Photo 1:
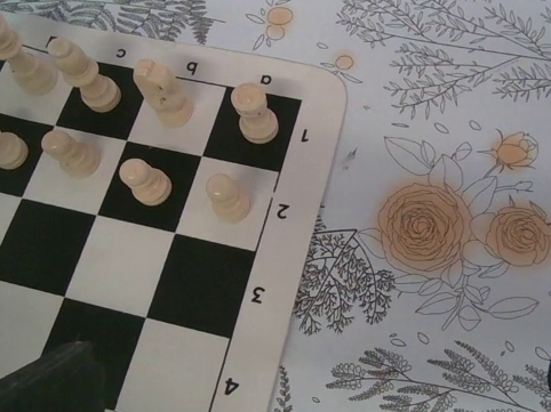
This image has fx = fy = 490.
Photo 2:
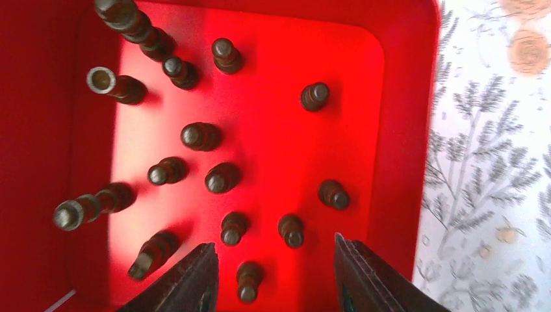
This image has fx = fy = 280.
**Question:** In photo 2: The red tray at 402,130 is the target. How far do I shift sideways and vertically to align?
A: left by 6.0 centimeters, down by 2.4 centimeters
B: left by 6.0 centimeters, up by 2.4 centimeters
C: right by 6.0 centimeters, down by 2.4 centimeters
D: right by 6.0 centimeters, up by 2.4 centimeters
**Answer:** D: right by 6.0 centimeters, up by 2.4 centimeters

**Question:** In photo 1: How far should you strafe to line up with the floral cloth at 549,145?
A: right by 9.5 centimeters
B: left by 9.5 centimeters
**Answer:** A: right by 9.5 centimeters

